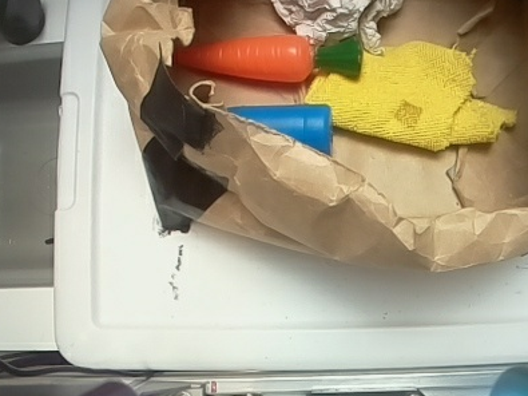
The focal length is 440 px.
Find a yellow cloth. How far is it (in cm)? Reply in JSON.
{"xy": [416, 98], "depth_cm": 28.4}
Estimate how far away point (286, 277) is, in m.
0.282
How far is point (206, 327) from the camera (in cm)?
28.1
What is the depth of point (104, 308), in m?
0.285
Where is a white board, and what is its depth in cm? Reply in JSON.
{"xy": [354, 292], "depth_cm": 28.1}
